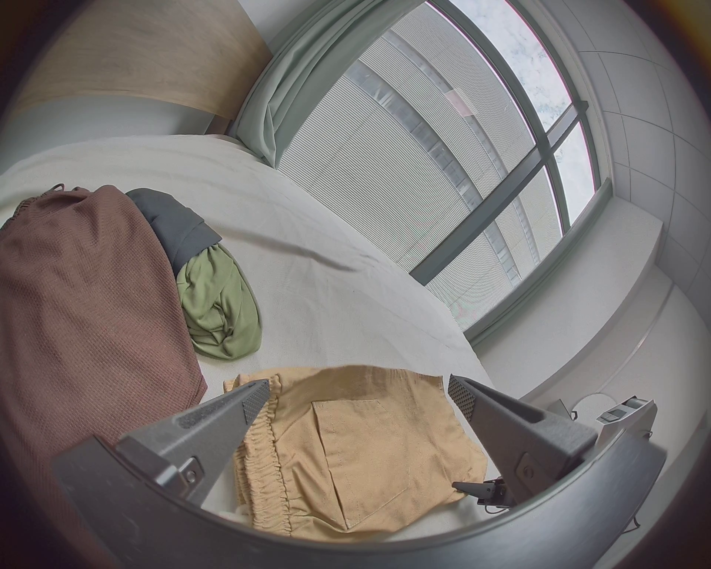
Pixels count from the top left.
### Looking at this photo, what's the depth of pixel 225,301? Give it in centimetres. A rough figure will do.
Pixel 225,301 lies at roughly 18 centimetres from the camera.

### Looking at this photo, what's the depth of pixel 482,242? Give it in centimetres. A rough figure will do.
Pixel 482,242 lies at roughly 133 centimetres from the camera.

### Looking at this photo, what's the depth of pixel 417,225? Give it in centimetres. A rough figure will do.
Pixel 417,225 lies at roughly 129 centimetres from the camera.

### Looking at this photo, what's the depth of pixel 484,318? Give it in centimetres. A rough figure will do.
Pixel 484,318 lies at roughly 170 centimetres from the camera.

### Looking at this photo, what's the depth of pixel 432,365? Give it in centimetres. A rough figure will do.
Pixel 432,365 lies at roughly 52 centimetres from the camera.

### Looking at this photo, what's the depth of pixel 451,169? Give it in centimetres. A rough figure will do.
Pixel 451,169 lies at roughly 107 centimetres from the camera.

